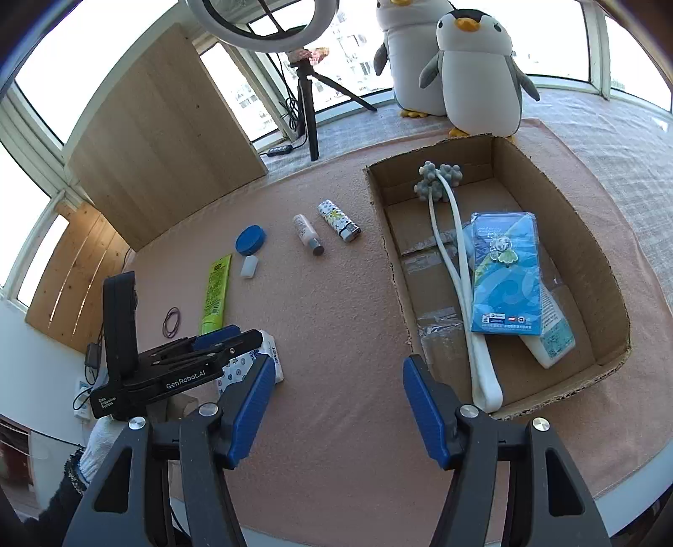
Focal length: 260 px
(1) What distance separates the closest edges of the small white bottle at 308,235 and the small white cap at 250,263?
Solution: 69 mm
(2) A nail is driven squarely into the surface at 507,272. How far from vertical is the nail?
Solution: 10 deg
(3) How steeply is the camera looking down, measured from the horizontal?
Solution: 50 deg
